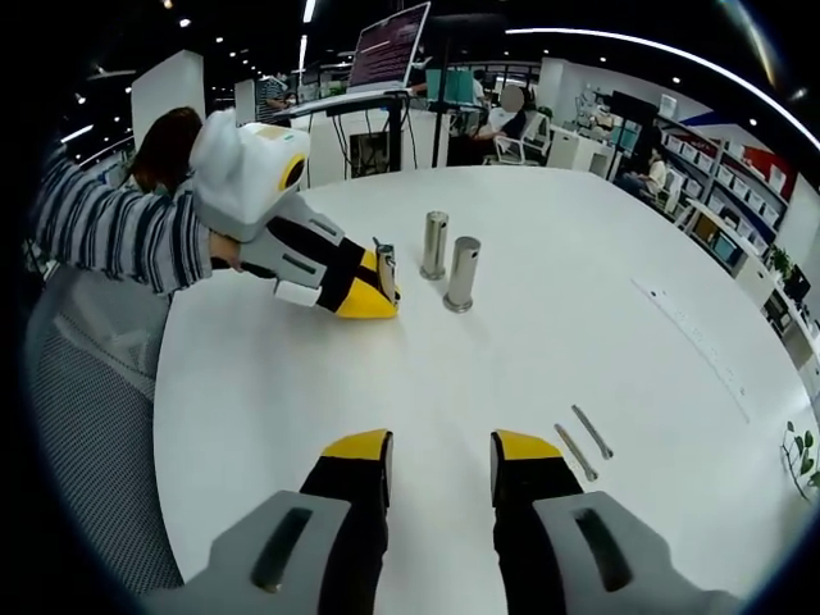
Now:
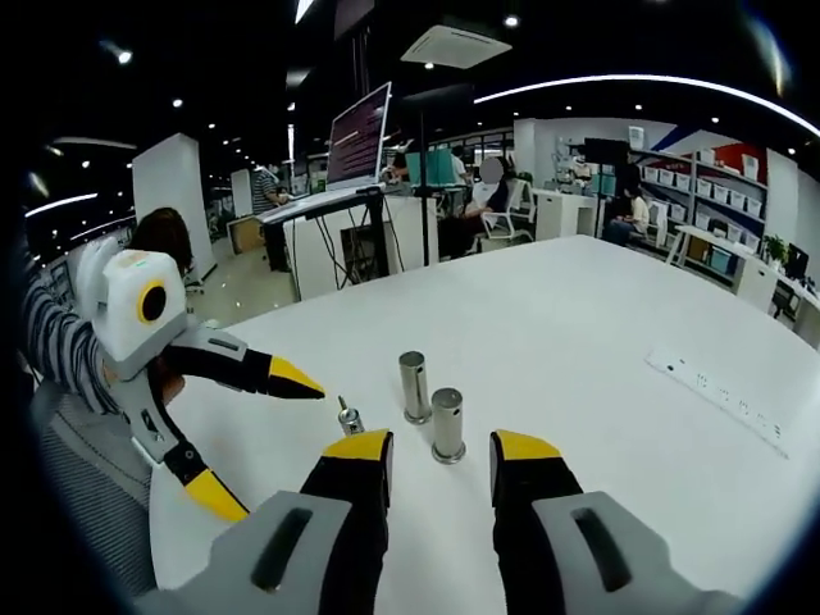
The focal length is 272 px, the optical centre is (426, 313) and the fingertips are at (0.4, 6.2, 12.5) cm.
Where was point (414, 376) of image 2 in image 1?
[437, 231]
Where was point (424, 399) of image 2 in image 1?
[441, 257]
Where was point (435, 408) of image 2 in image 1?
[455, 254]
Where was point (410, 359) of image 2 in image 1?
[436, 215]
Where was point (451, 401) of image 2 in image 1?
[471, 244]
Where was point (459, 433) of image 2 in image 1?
[470, 283]
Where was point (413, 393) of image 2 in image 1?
[432, 251]
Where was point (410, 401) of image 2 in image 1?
[428, 258]
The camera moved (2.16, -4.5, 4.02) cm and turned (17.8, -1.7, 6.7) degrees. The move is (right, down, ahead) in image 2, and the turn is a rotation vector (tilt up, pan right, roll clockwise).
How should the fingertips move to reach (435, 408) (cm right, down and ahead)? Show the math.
Same point in image 1: (455, 254)
Lens distortion: too large to triangulate
Estimated depth ≈ 15.8 cm
Right of the camera ≈ 0.6 cm
Down from the camera ≈ 5.8 cm
Offset = (right, down, depth) − fingertips = (0.6, 5.8, 15.8) − (0.4, 6.2, 12.5) = (0.2, -0.4, 3.3) cm
Between the fingers? no
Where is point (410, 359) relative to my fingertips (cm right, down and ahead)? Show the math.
Same point in image 1: (436, 215)
Lens distortion: too large to triangulate
Estimated depth ≈ 19.7 cm
Right of the camera = (x − centre x) × depth ÷ focal length = (410 − 426) × 19.7 ÷ 272 = -1.2 cm
Down from the camera = (y − centre y) × depth ÷ focal length = (359 − 313) × 19.7 ÷ 272 = 3.3 cm
Offset = (right, down, depth) − fingertips = (-1.2, 3.3, 19.7) − (0.4, 6.2, 12.5) = (-1.6, -2.9, 7.2) cm
Between the fingers? no
